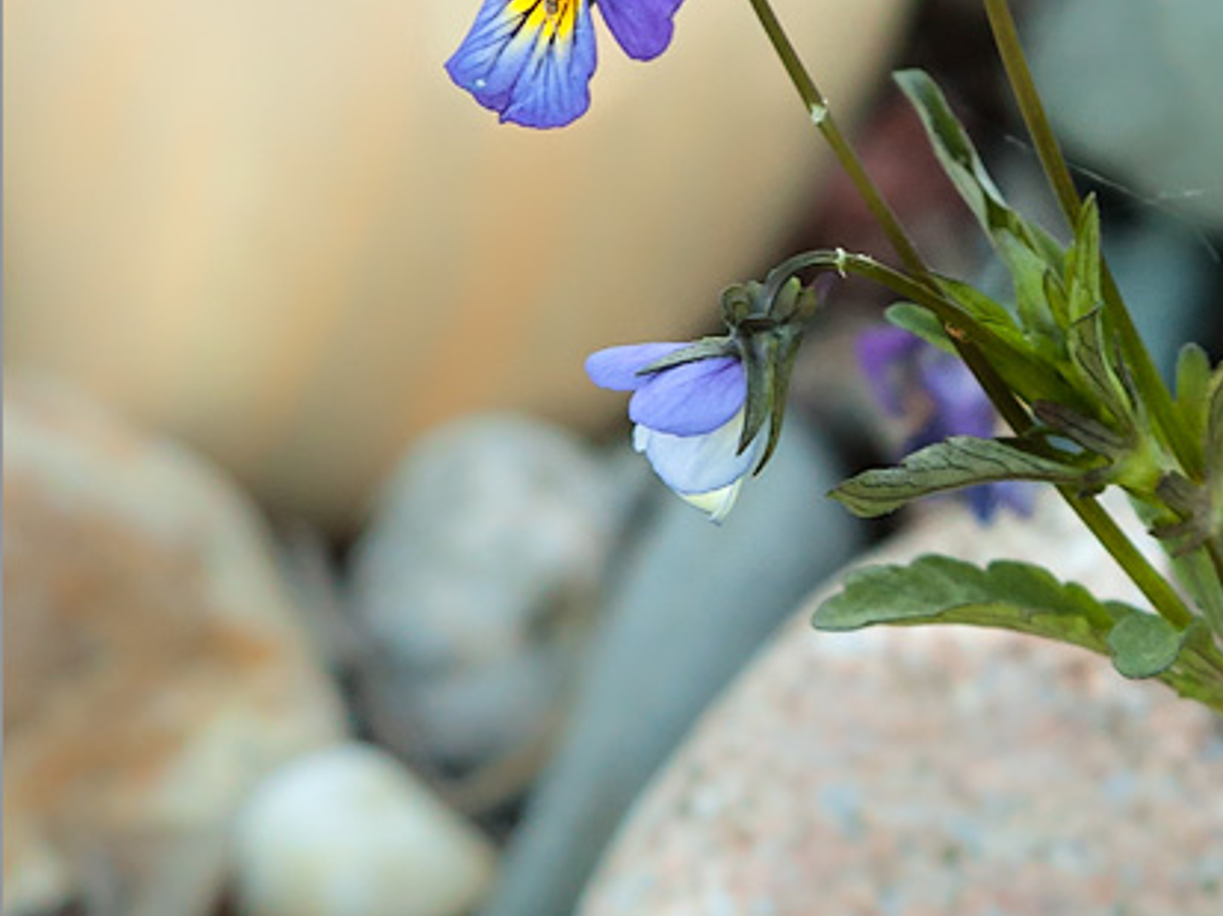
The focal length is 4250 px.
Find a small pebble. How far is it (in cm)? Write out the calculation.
Position in the image: (353, 858)
Edges: (234, 849), (497, 870)
Span in the image = sqrt((497 - 234)^2 + (870 - 849)^2) = 264 px
Actual span ≈ 1.7 cm
Distance from the camera = focal length * actual span / span in the image = 4250 * 1.7 / 264 = 27.4 cm
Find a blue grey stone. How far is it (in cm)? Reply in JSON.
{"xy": [621, 749], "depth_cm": 26.2}
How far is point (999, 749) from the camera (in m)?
0.226
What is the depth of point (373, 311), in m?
0.299
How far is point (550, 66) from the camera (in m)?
0.171
